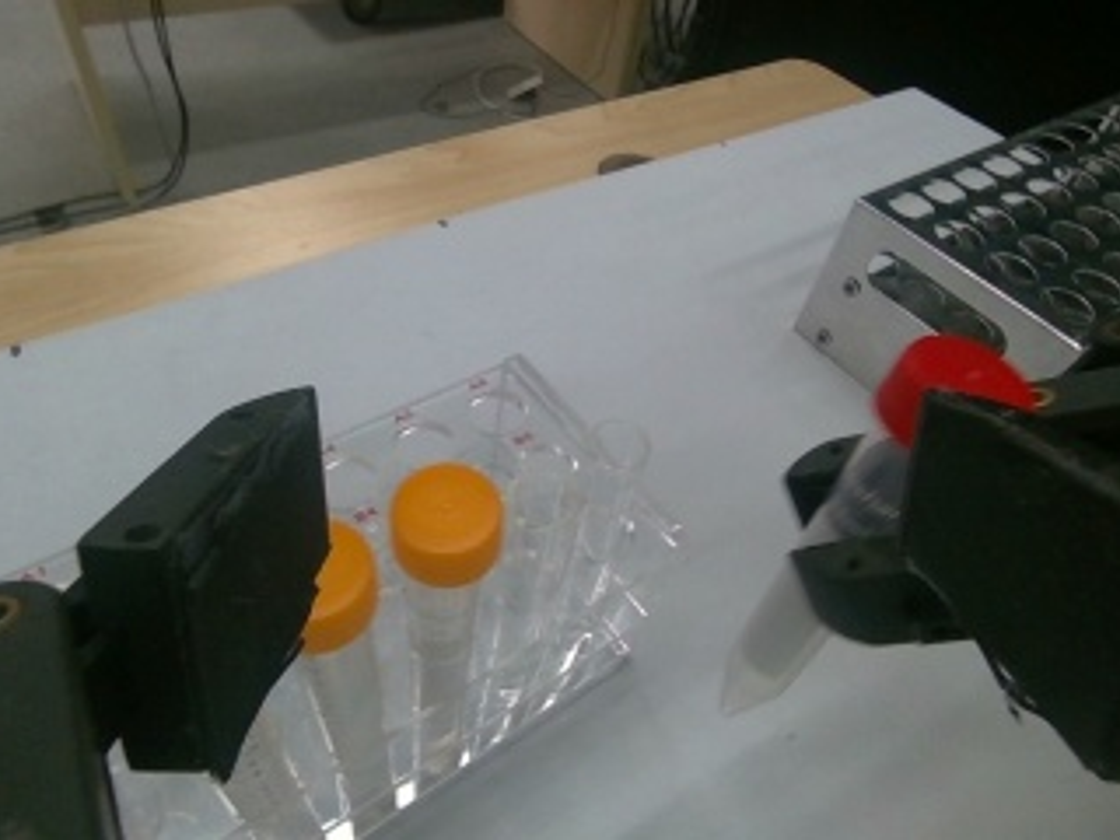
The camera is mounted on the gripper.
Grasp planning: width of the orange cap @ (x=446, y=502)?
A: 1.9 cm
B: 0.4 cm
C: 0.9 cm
A
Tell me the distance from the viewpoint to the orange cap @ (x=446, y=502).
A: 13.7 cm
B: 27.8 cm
A
